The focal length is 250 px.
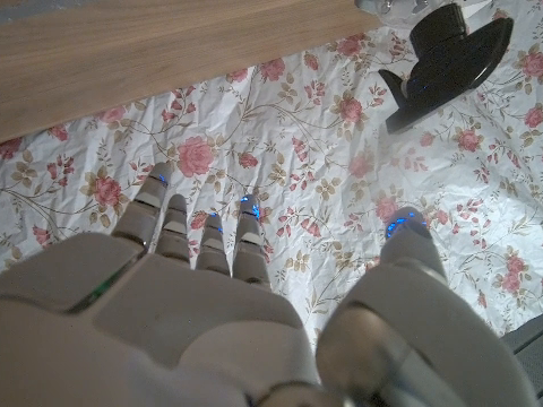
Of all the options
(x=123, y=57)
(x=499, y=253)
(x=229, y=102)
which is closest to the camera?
(x=123, y=57)

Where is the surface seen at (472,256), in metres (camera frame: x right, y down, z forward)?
(0.507, 0.125, 0.688)

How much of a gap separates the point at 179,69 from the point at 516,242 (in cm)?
90.4

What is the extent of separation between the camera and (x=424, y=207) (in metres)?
0.650

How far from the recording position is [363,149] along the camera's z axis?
0.628 m

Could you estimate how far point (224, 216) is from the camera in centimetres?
56.3

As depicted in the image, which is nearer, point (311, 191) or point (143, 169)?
point (143, 169)

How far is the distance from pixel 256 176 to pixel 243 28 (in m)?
0.261

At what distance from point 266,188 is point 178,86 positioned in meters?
0.276

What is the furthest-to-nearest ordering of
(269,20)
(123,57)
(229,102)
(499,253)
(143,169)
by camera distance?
(499,253), (229,102), (143,169), (269,20), (123,57)

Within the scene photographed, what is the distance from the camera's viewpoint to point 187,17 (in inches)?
14.43

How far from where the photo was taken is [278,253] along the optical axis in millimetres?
578

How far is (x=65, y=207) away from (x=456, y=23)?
626 millimetres

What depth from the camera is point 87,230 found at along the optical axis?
0.485 metres

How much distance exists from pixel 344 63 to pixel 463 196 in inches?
16.42

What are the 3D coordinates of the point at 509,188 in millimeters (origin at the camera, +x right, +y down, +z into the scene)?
(596, -34, 695)

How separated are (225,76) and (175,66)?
0.136 meters

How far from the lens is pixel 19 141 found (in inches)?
18.02

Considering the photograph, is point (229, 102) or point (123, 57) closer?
point (123, 57)

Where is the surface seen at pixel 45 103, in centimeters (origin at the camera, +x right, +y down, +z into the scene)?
(-37.6, -15.4, 39.5)

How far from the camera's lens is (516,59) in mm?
766

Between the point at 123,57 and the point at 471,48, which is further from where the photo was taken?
the point at 123,57

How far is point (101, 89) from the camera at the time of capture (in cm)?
42.7
